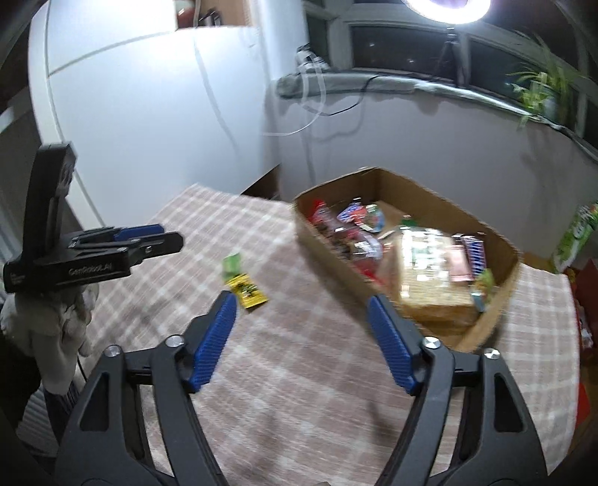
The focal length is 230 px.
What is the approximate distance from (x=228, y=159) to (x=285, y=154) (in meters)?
0.250

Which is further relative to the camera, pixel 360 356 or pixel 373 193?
pixel 373 193

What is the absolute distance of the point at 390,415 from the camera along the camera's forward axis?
140 mm

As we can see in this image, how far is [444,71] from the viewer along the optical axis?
42.9 cm

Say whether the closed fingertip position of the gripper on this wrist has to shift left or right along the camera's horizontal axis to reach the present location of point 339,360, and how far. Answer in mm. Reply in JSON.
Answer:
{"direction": "right", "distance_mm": 35}

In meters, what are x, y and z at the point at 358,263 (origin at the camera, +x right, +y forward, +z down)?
(0.059, 0.229, 0.028)

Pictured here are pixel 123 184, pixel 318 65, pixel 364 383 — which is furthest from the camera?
pixel 318 65

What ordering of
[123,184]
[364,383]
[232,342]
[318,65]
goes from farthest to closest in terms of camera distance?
[318,65], [123,184], [232,342], [364,383]

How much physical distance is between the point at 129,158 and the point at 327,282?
1.417ft

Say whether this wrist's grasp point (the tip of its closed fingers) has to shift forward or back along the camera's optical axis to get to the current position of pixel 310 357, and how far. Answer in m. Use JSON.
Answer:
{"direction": "forward", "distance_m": 0.065}

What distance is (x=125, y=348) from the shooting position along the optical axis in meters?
0.196

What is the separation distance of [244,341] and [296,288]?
3.33 inches

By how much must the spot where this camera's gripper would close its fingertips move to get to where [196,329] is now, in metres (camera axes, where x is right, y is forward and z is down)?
(-0.041, -0.052, 0.000)

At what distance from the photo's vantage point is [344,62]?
40.66 inches

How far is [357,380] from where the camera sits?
0.172m

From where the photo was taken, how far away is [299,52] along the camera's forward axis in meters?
0.669

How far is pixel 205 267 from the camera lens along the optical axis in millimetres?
295

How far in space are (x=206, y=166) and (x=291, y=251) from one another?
385 millimetres

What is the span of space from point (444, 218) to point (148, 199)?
1.775ft

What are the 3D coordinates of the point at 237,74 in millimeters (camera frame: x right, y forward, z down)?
(-174, 511, -448)

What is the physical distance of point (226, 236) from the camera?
0.339m

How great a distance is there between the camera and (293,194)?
889 mm

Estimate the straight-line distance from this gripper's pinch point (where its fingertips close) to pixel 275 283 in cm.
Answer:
14.1

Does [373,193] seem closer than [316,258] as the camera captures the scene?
No

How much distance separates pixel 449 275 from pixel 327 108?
59.0cm

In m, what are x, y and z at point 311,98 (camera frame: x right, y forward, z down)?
(0.032, 0.602, -0.409)
